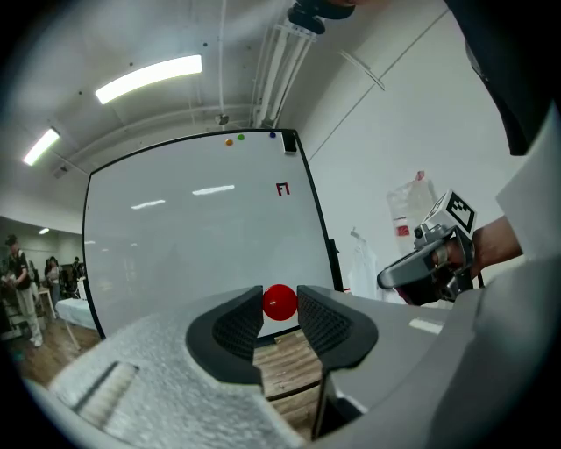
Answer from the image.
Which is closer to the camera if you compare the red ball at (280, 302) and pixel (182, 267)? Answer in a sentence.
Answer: Pretty sure it's the red ball at (280, 302).
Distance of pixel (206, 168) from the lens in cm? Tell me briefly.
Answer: Maybe 47.4 cm.
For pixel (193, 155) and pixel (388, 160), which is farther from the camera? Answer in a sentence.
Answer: I think pixel (388, 160).
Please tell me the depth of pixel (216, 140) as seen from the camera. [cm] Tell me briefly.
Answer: Close to 50.5 cm.
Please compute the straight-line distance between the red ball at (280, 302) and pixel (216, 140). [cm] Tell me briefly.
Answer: Around 65.9 cm, point to point.
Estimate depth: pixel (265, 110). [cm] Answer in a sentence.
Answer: I'd say 142.3 cm.
